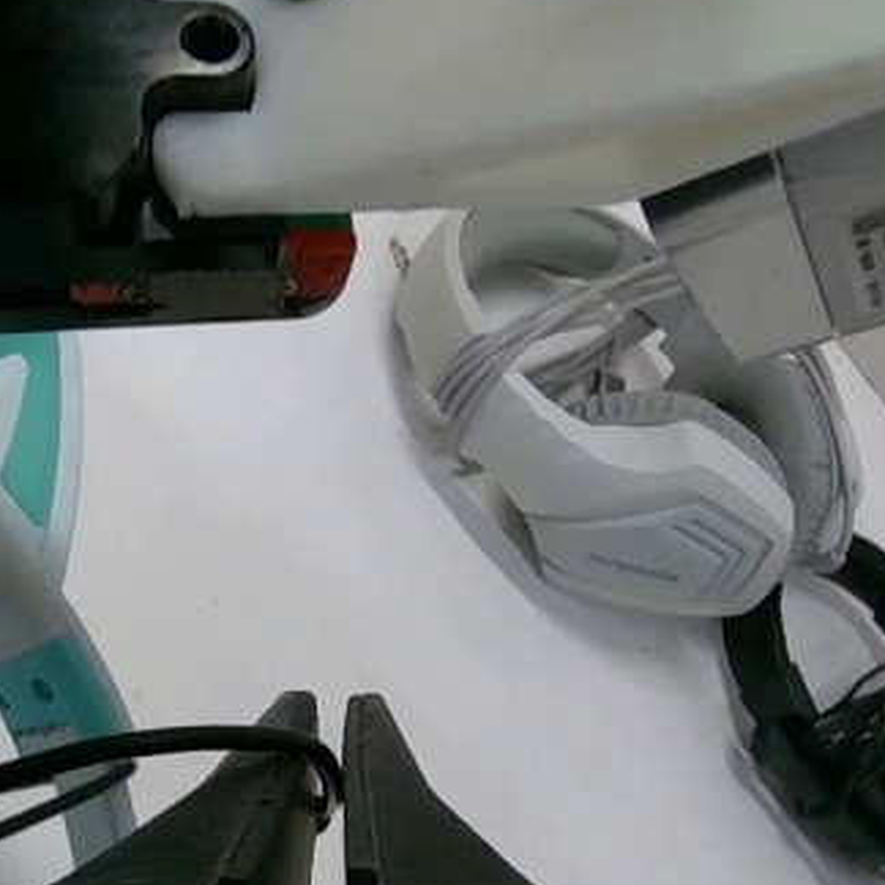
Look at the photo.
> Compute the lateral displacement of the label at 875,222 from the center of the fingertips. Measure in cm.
4.8cm to the right.
